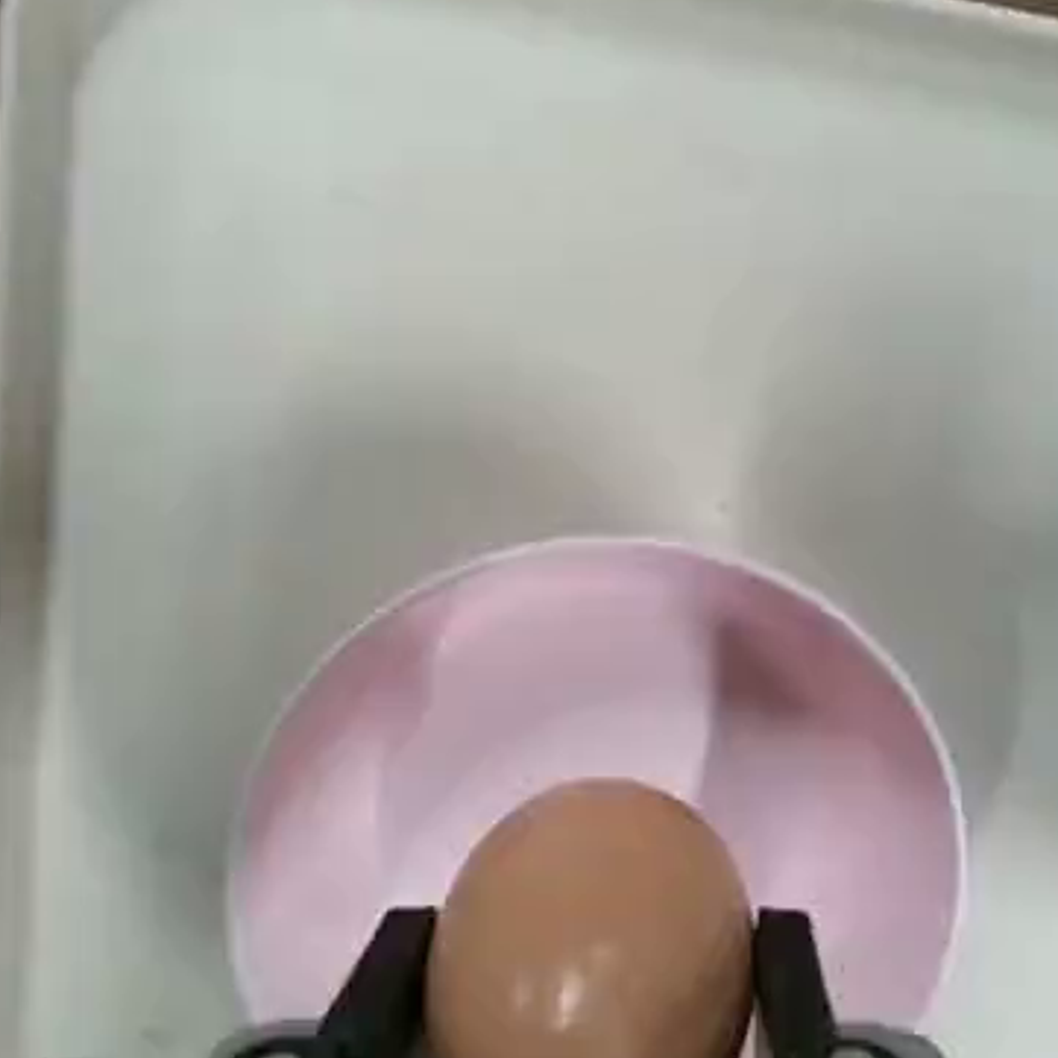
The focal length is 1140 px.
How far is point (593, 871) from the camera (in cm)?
13.7
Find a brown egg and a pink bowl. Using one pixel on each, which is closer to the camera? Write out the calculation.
Brown egg: at (593, 980), depth ≈ 12.9 cm
Pink bowl: at (572, 660), depth ≈ 21.9 cm
Depths: 12.9 < 21.9
Closer to the camera: brown egg
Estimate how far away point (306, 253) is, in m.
0.202
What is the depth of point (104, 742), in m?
0.214
